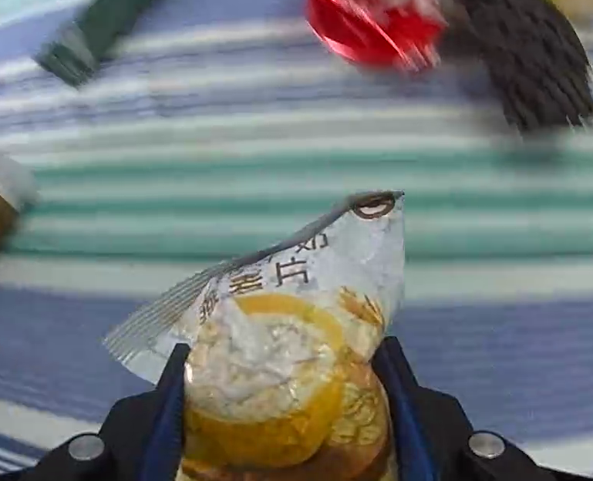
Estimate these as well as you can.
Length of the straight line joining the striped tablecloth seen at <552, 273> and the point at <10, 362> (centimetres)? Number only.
22.6
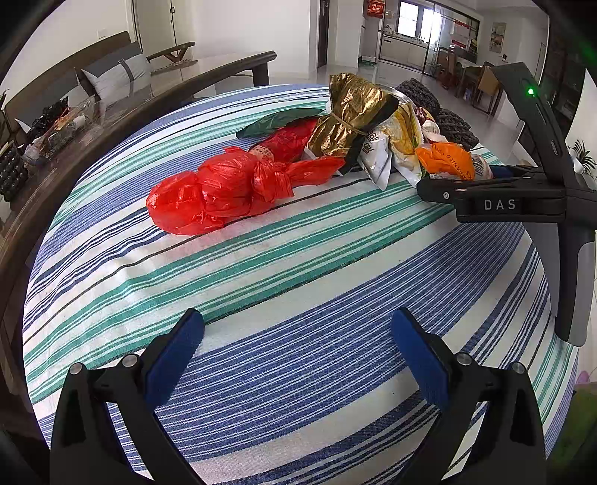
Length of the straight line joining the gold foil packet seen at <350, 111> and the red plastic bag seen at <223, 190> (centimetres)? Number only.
10.3
